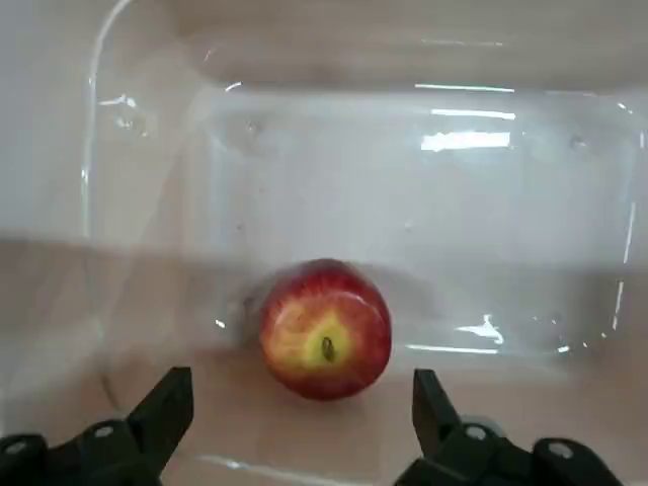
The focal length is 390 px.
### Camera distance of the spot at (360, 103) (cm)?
24.7 centimeters

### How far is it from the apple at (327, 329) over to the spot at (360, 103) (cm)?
14.2 centimeters

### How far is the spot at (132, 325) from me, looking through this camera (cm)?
24.1 centimeters

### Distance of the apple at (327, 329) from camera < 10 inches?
yes

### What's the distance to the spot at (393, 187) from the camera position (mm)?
252 millimeters

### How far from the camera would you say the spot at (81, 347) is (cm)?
20.7 centimeters

